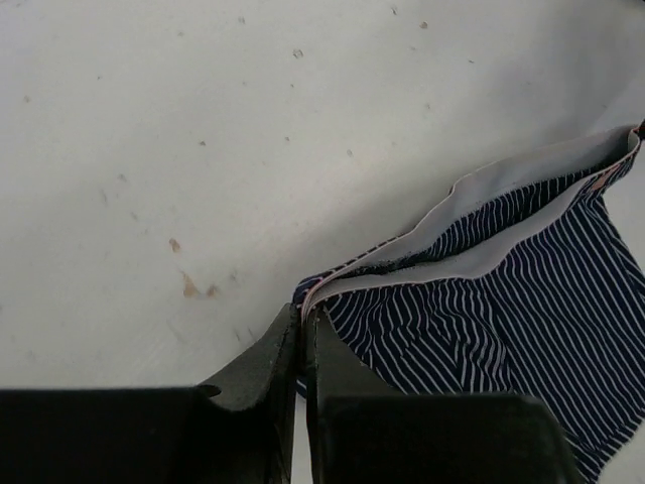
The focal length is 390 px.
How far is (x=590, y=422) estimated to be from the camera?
28.3 cm

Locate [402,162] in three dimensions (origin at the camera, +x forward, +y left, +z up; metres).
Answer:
(0.289, -0.054, 0.061)

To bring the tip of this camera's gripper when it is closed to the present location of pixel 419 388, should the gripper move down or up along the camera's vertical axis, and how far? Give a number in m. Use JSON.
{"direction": "down", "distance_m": 0.070}

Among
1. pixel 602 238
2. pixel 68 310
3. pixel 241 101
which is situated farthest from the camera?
pixel 602 238

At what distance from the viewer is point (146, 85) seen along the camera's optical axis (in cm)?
25.9

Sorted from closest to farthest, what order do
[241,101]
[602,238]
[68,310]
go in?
[68,310] < [241,101] < [602,238]

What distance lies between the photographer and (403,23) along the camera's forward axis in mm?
308

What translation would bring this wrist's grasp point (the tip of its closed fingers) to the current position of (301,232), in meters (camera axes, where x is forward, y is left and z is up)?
(0.118, 0.010, 0.033)

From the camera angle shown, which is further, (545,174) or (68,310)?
(545,174)

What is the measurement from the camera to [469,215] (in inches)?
11.10

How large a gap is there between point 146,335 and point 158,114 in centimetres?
14.3

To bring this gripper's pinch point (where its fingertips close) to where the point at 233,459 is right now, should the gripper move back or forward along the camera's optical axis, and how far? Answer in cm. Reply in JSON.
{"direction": "back", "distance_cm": 10.3}

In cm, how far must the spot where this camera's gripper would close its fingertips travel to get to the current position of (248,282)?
11.4

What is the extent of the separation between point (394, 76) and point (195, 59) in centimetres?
14.6

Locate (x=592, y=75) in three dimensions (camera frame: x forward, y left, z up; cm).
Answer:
(33.9, -23.0, 14.9)

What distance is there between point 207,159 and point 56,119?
94 mm

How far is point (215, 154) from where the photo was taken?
26.2 cm

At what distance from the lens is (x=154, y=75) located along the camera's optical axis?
0.26 metres

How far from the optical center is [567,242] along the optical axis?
0.982ft

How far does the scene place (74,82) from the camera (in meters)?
0.25

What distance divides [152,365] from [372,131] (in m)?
0.21

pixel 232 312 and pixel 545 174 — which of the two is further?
pixel 545 174

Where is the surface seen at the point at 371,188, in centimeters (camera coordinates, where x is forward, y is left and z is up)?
(28.1, -3.0, 4.1)

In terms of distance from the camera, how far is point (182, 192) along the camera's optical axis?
25.4 cm

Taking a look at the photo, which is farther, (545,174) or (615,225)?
(615,225)

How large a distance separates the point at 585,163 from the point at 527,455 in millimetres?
323

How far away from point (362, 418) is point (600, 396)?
33.8 cm
